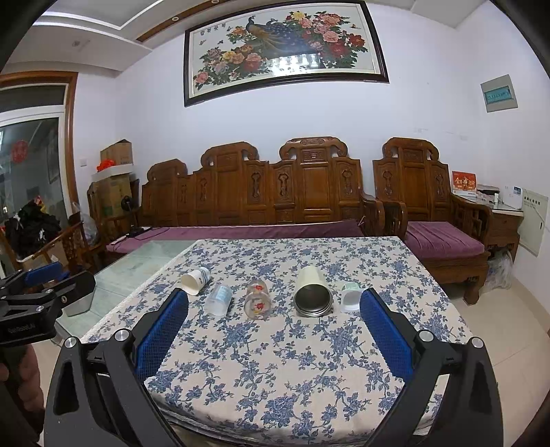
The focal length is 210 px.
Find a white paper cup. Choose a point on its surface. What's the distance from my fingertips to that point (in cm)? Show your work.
Where the fingertips would meet: pixel (275, 290), depth ≈ 12.9 cm
White paper cup: pixel (195, 280), depth ≈ 57.7 cm
Ahead = object depth - fingertip depth = 57.7 - 12.9 = 44.8 cm
Right of the fingertips ≈ -23.1 cm
Down from the fingertips ≈ 10.6 cm
Total distance = sqrt(ahead^2 + right^2 + down^2) = sqrt(44.8^2 + (-23.1)^2 + 10.6^2) = 51.5 cm
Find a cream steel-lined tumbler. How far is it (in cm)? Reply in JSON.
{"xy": [312, 292], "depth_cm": 49.0}
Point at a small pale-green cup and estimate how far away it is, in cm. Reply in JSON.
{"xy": [350, 296], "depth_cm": 46.1}
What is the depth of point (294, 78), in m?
1.378
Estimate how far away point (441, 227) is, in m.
1.138
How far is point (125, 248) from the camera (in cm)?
133.4
